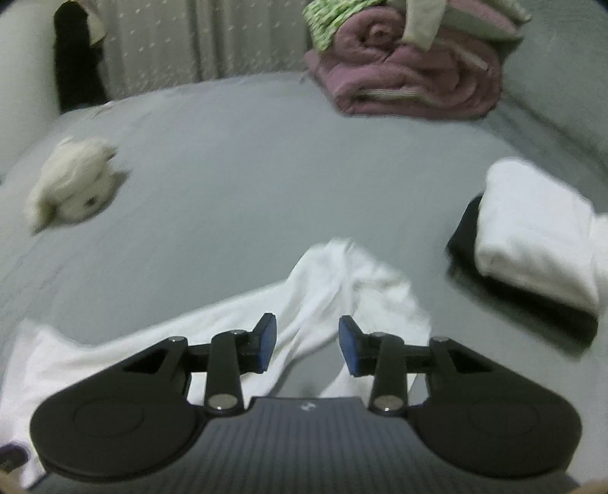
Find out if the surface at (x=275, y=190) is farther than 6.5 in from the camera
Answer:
Yes.
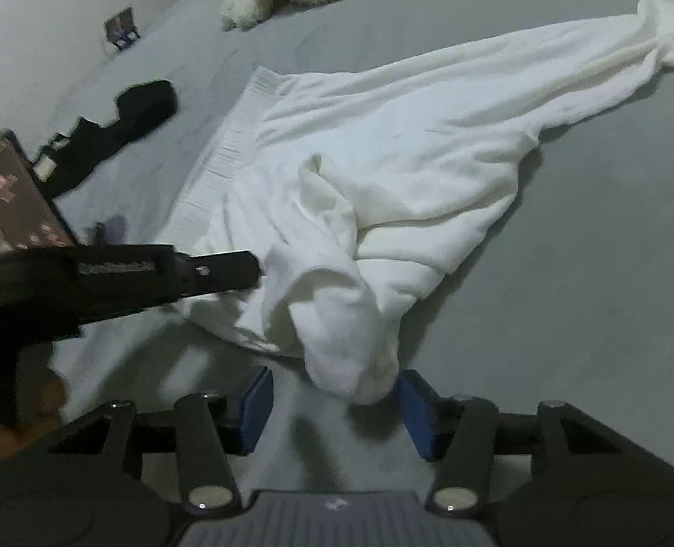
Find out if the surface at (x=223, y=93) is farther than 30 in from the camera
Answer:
No.
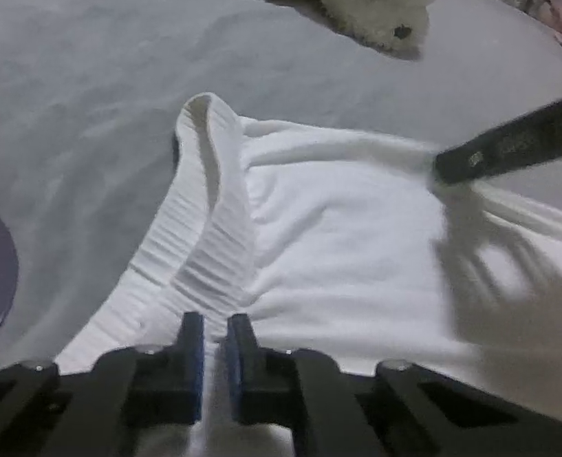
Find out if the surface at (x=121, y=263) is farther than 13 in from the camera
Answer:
No.
